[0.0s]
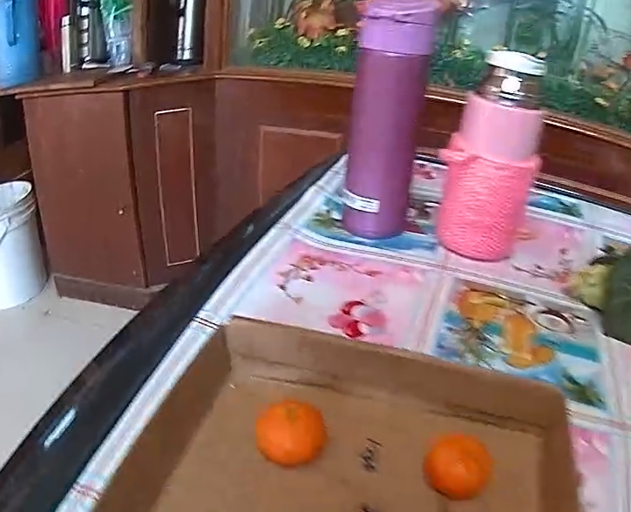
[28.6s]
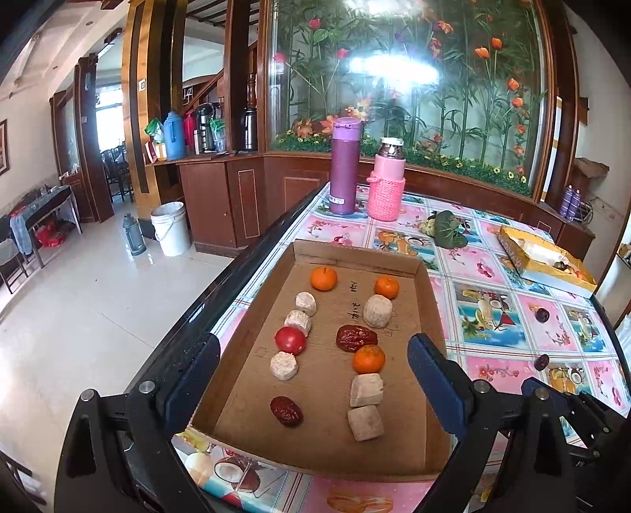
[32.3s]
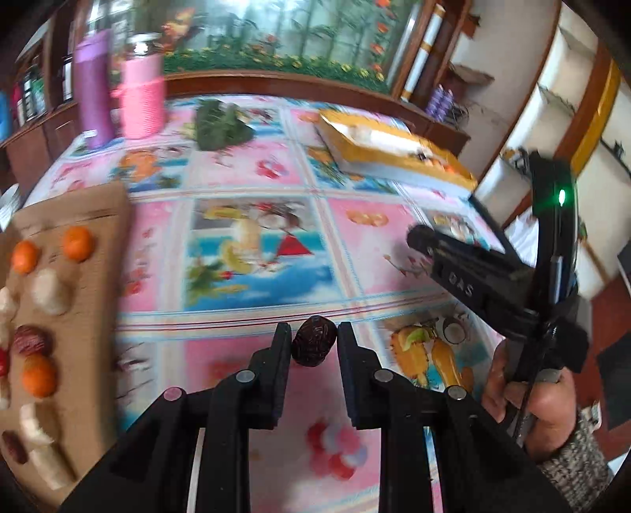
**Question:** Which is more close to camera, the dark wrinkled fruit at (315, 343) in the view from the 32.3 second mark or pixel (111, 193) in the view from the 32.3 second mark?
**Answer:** The dark wrinkled fruit at (315, 343) in the view from the 32.3 second mark

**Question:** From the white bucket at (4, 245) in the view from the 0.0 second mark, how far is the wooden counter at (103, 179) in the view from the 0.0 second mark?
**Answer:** 0.48 m

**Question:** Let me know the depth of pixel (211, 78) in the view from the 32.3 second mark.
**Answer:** 0.81 m

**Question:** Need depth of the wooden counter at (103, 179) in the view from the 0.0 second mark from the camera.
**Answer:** 1.46 m

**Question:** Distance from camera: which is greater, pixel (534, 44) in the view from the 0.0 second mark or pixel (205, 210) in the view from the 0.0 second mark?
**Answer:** Pixel (205, 210) in the view from the 0.0 second mark

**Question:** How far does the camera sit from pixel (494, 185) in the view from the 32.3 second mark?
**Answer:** 1.07 m

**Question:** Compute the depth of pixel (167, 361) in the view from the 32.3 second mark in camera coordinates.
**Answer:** 0.13 m

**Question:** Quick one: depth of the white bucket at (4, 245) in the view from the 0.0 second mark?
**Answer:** 1.60 m

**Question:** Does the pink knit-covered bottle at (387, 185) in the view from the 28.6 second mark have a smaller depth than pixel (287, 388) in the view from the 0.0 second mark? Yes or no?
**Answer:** No

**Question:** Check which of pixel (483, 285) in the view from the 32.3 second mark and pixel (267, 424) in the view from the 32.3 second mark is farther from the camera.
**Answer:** Pixel (483, 285) in the view from the 32.3 second mark

